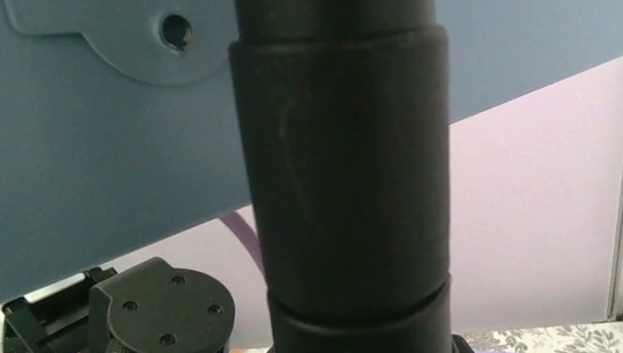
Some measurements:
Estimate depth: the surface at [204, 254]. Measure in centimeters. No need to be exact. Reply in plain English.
Relative to the camera, the surface at [204, 254] sits at a depth of 79 cm.
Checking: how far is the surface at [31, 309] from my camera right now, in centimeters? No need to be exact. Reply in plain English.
Along the camera's viewing axis, the surface at [31, 309] is 30 cm out.
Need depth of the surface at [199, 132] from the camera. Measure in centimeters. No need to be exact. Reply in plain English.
The estimated depth of the surface at [199, 132] from the camera is 9 cm.
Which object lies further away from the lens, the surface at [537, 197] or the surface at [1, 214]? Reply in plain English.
From the camera's viewpoint, the farther of the surface at [537, 197] and the surface at [1, 214] is the surface at [537, 197].
